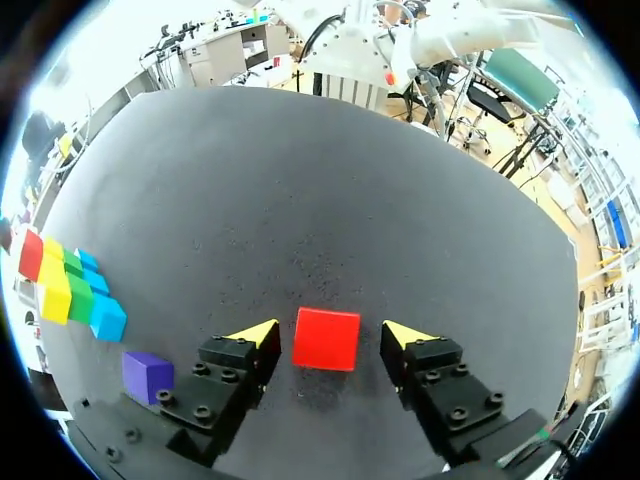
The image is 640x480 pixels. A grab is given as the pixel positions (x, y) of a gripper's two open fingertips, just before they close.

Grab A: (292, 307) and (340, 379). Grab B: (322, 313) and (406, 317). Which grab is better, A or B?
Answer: A

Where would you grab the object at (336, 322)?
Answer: [[281, 335], [369, 339]]

